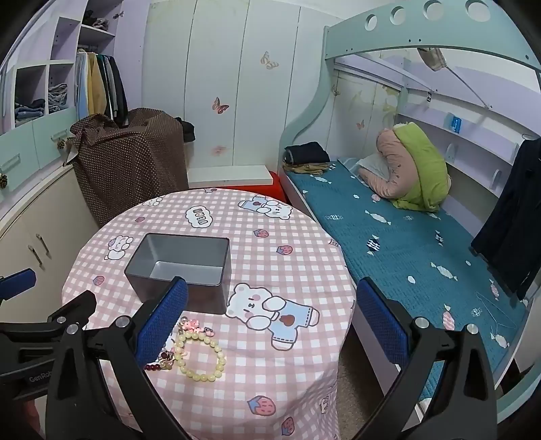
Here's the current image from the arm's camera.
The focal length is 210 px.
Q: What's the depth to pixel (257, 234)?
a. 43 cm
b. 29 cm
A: a
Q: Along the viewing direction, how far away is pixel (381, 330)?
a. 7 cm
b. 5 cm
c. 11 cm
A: a
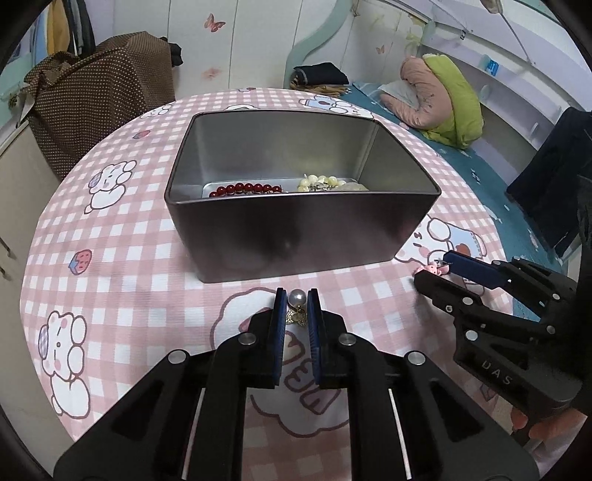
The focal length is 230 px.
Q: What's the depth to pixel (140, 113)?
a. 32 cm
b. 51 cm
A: b
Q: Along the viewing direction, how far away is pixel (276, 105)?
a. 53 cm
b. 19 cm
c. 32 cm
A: c
